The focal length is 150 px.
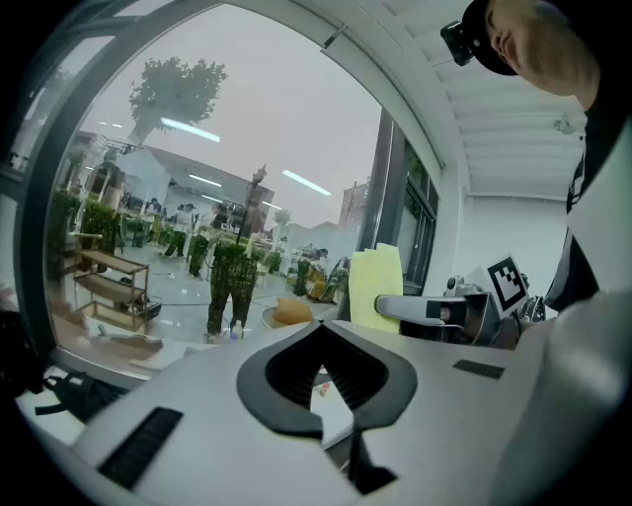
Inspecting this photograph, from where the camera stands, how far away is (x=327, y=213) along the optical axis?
0.93m

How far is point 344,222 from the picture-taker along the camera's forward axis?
3.255 ft

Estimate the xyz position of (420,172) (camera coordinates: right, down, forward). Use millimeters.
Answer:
(914, -690, 1079)

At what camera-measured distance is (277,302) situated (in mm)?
792

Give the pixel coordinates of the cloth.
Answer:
(376, 286)

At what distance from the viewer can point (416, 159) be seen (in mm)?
1013

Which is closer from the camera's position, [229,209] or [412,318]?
[412,318]

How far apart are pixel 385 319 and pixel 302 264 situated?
0.73m

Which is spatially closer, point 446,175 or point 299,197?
point 299,197

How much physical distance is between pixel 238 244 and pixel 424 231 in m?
1.58

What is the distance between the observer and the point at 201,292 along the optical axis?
23.55 inches

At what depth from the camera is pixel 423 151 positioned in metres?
0.97

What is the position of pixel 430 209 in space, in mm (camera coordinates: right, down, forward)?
(1103, -402, 1226)

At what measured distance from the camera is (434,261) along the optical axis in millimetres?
1340

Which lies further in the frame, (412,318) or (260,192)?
(260,192)

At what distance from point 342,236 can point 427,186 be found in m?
1.04

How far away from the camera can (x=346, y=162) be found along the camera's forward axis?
37.32 inches

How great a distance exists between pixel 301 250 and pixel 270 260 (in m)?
0.19
